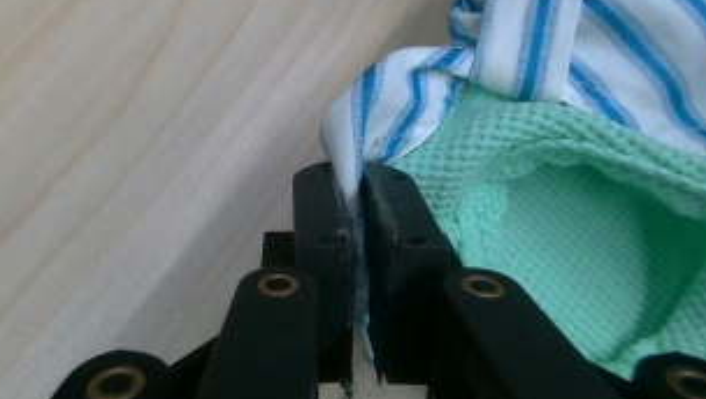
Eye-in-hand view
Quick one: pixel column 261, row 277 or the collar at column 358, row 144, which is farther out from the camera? the collar at column 358, row 144
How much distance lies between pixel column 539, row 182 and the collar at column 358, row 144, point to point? approx. 55 mm
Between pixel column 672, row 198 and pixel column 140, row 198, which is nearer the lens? pixel column 672, row 198
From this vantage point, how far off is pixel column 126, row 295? approx. 127 mm
